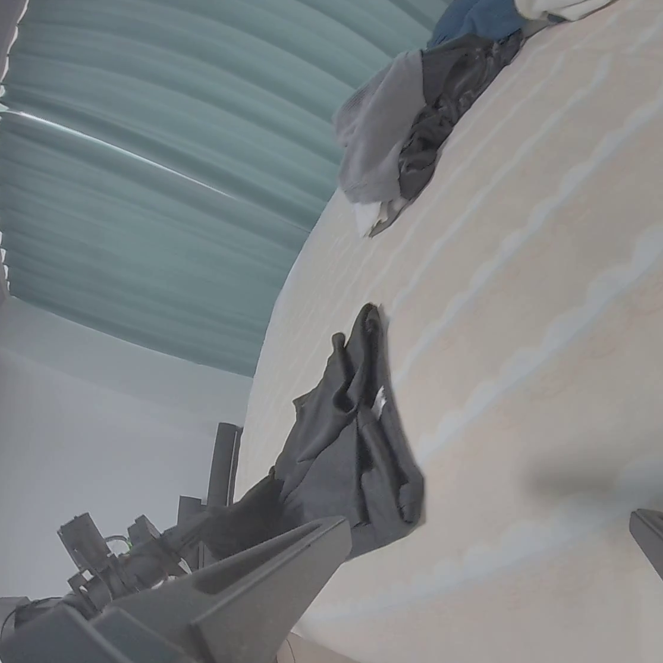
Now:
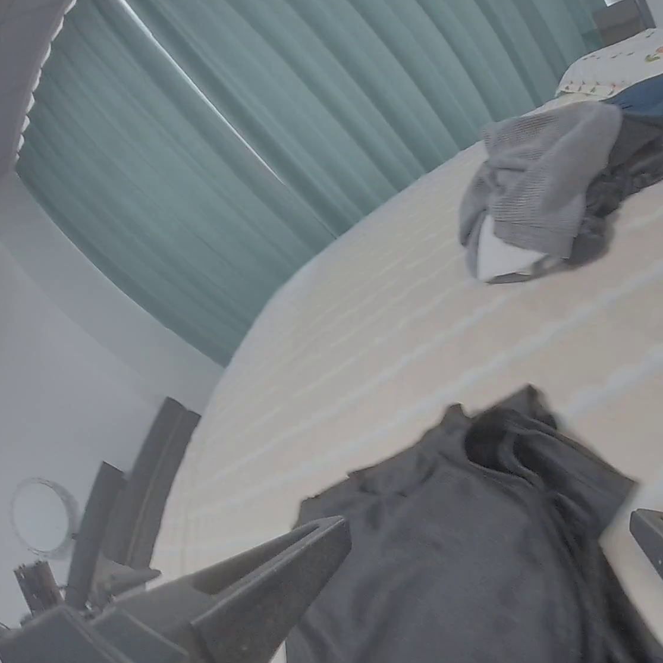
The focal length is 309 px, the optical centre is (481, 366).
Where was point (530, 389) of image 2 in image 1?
[368, 307]
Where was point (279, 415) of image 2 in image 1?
[281, 391]
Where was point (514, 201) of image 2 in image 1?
[346, 173]
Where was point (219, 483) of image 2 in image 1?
[257, 461]
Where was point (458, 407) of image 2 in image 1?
[341, 336]
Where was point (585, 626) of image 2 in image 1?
[374, 456]
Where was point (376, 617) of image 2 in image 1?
[309, 490]
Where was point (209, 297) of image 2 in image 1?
[226, 324]
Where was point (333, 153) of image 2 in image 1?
[282, 160]
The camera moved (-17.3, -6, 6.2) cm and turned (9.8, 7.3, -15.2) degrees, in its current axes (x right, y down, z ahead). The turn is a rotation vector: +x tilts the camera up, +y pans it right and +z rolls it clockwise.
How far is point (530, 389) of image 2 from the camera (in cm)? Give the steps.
Same point in image 1: (368, 307)
Lens distortion: small
Corrected for the turn = (368, 307) rotated by (-9.8, -7.3, 15.2) degrees = (338, 325)
Shift in x = 338 - 530 = -192 px
Pixels from centre = 338 - 481 = -143 px
Depth = (focal length · move right - pixels from centre · move ahead) / shift = (309 · (-17.3) - (-143) · 6.2) / (-192) = (-5345.7 - (-886.6)) / (-192) = -4459.1 / (-192) = 23.2 cm
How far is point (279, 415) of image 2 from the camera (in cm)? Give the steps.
Same point in image 1: (281, 391)
Lens distortion: too large to triangulate
Estimated depth ≈ 47.6 cm
